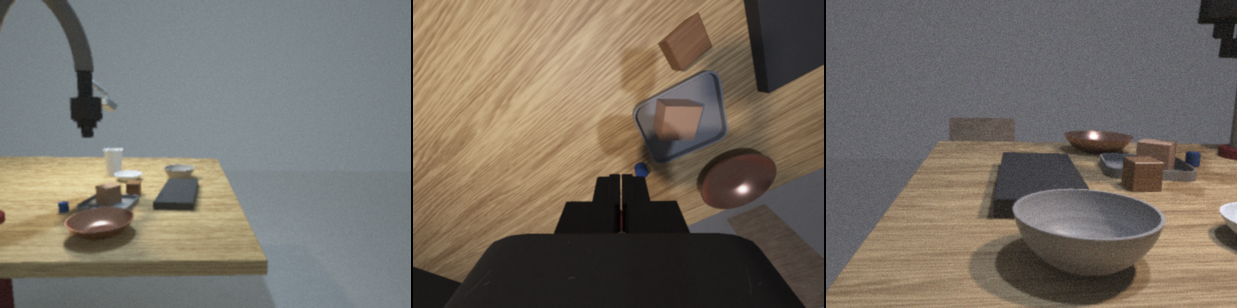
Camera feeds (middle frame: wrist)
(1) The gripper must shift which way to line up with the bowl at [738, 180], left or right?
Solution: Right
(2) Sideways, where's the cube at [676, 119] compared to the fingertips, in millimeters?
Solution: Right: 76 millimeters
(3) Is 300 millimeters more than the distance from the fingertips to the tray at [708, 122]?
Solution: Yes
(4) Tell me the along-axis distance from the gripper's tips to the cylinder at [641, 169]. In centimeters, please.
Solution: ~15.8 centimeters
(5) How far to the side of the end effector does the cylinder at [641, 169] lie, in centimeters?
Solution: Right: 3.9 centimeters
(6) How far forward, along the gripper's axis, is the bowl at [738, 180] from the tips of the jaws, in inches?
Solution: ~7.4 inches
